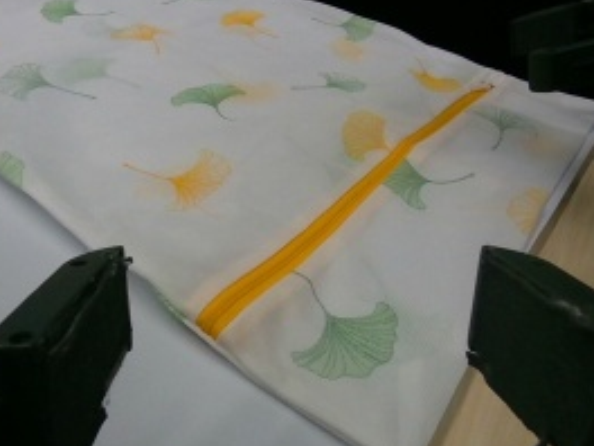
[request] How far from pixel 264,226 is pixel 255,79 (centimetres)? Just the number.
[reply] 17.8
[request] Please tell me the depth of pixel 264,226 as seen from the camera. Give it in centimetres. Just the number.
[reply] 25.9
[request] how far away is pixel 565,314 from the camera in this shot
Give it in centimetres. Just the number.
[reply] 7.6
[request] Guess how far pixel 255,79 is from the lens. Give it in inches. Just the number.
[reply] 15.5
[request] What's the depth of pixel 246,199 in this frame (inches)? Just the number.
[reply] 10.8
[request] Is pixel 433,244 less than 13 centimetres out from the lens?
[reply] no
